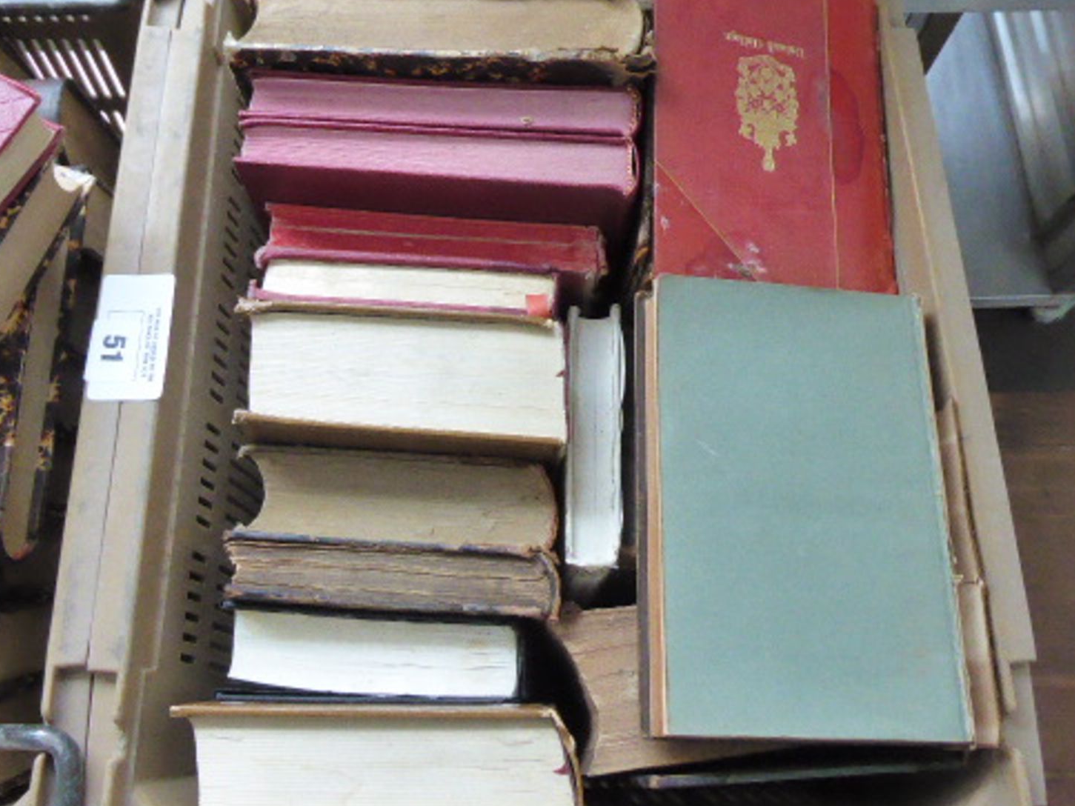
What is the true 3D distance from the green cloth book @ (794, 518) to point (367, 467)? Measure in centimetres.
Roughly 20.8 cm.
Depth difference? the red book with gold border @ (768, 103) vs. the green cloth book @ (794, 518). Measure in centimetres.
Roughly 8.6 cm.
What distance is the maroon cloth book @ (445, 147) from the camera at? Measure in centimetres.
Roughly 61.3 cm.
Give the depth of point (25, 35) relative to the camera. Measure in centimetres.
Roughly 73.1 cm.
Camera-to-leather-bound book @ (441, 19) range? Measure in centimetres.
Roughly 62.8 cm.
